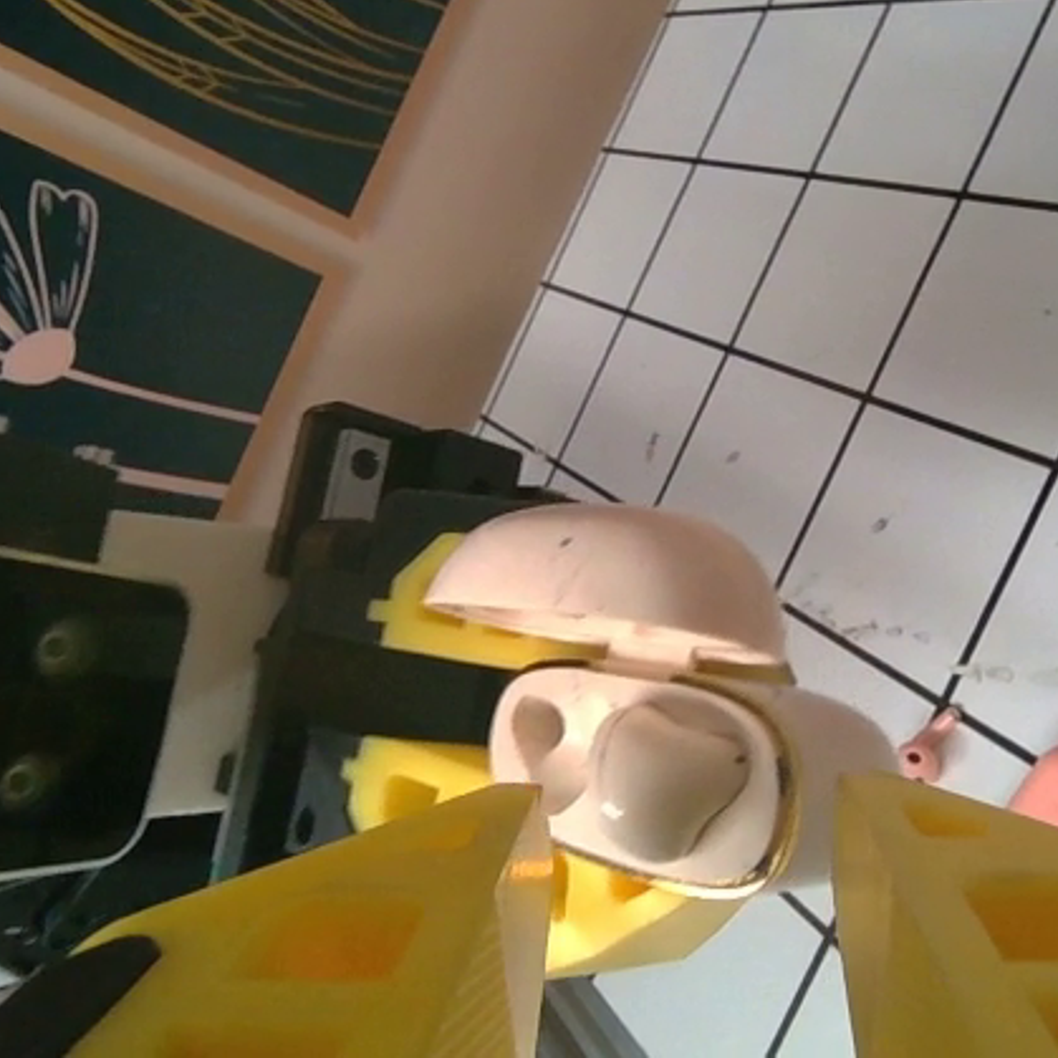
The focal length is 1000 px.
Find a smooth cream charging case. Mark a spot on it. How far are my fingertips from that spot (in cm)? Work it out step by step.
Where the fingertips would meet: pixel (688, 830), depth: about 9.3 cm
Smooth cream charging case: pixel (685, 773), depth: about 10.3 cm
Ahead = object depth - fingertip depth = 10.3 - 9.3 = 1.0 cm
Right of the fingertips: about 0.0 cm
Down from the fingertips: about -0.2 cm
Distance = sqrt(ahead^2 + right^2 + down^2) = sqrt(1.0^2 + 0.0^2 + (-0.2)^2) = 1.0 cm
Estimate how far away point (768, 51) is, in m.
0.58
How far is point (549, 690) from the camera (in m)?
0.13
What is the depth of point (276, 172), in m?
0.64
